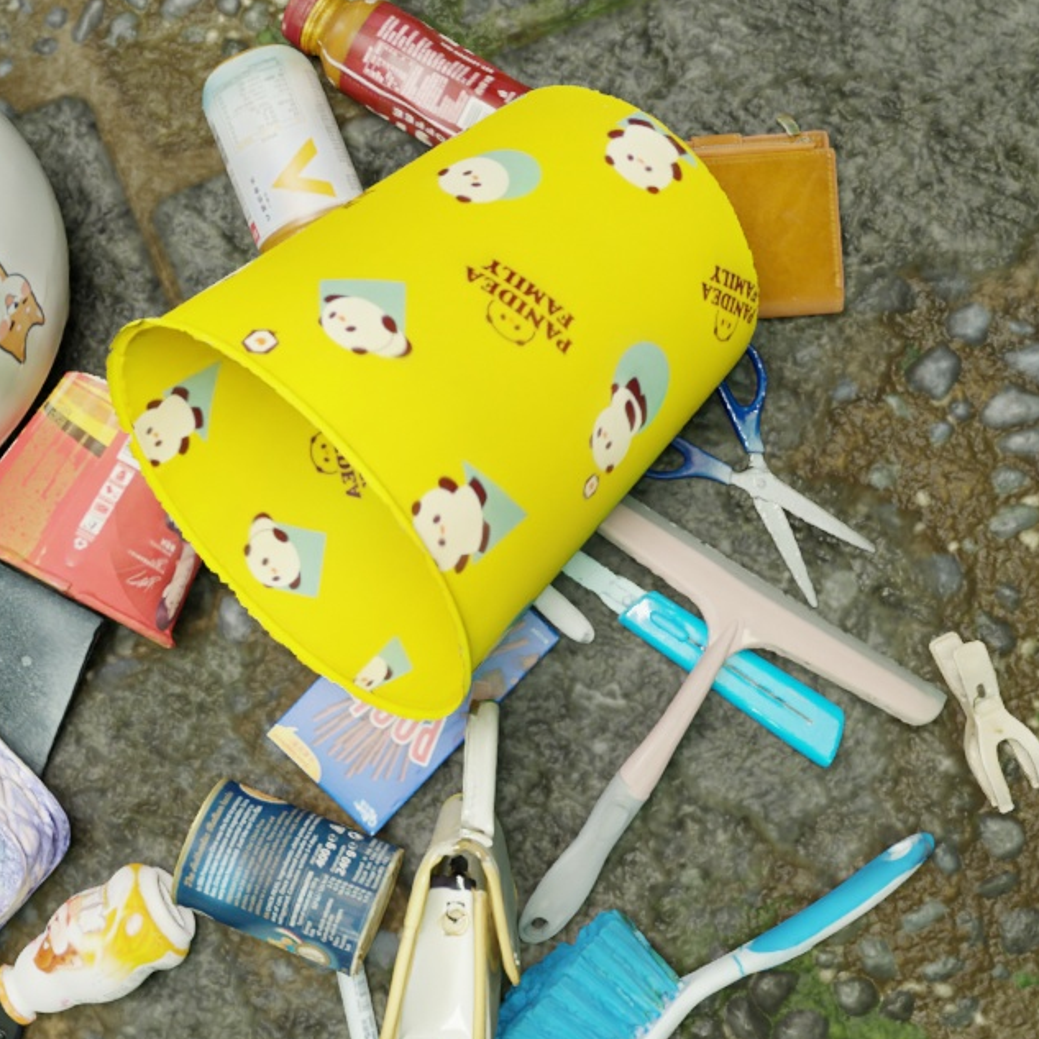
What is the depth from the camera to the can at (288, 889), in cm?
83.3
